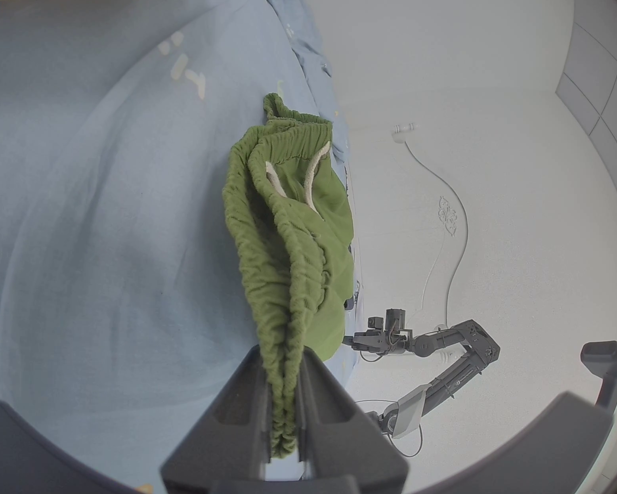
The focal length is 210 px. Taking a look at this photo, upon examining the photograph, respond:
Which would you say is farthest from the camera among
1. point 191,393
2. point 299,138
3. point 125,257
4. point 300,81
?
point 300,81

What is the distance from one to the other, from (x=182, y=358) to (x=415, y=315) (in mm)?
1053

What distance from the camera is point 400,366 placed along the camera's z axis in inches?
33.35

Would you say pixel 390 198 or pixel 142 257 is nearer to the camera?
pixel 142 257

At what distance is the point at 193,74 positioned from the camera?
98 mm

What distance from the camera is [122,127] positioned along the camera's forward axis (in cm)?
5.8

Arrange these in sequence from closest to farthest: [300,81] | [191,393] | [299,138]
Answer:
[191,393]
[299,138]
[300,81]

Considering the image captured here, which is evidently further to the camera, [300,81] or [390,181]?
[390,181]

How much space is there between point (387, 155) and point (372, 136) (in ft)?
0.673

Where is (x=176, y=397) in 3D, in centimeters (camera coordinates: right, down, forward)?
(-6.3, 7.7, 7.6)

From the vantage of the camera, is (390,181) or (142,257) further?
(390,181)

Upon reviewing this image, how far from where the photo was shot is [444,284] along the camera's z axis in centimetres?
91.6

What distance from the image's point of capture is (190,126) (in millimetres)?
100

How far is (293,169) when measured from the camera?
0.556 ft

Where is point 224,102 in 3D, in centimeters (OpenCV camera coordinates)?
(-6.4, -11.5, 13.2)

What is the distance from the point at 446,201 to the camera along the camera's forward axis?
1.025 m

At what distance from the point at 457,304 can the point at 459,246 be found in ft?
0.943

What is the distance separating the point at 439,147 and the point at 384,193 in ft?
1.713

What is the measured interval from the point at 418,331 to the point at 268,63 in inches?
43.86

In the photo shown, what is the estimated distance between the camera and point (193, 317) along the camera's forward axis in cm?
9.7

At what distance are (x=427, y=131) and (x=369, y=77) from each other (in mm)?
671

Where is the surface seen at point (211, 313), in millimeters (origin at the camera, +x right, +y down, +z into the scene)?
(-57, 40, 111)

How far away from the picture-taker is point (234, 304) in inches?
5.21
